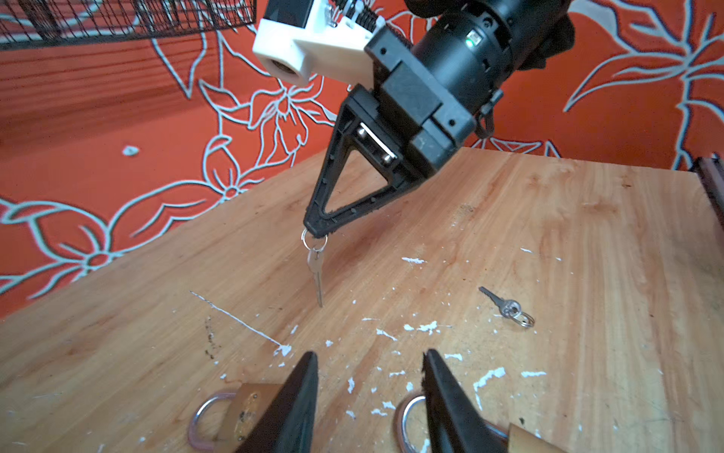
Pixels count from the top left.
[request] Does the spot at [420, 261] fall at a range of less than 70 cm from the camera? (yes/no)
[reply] yes
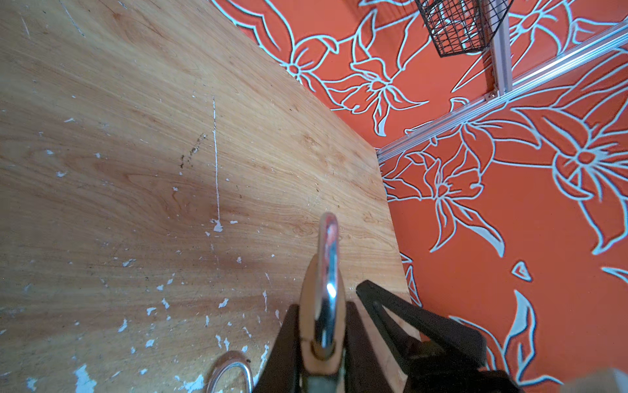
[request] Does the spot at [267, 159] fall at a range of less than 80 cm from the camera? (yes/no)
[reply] yes
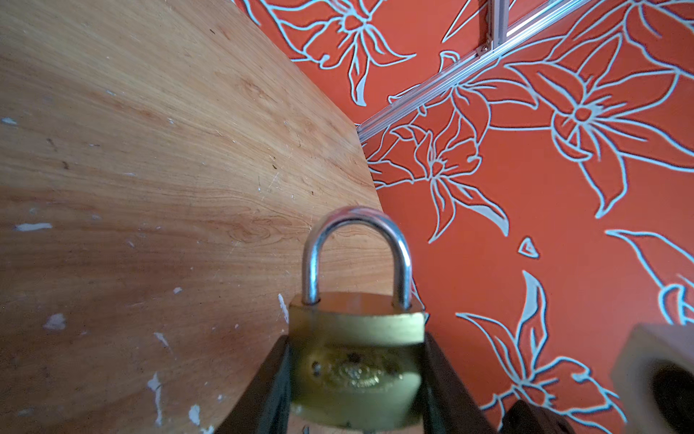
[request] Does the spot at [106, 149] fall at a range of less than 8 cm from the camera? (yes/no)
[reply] no
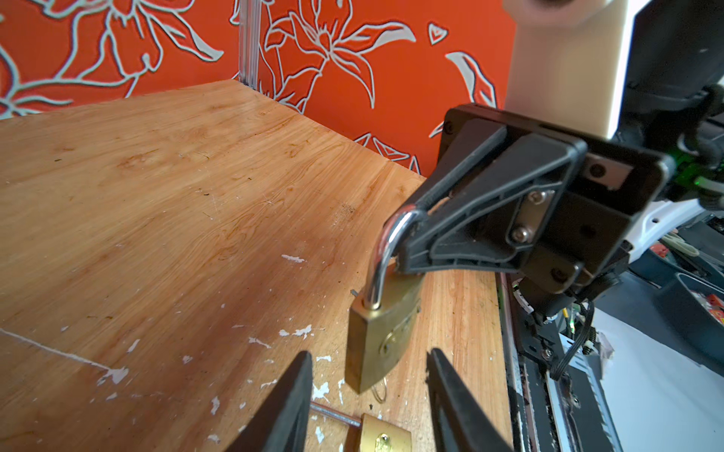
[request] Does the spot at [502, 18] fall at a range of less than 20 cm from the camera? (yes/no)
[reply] no
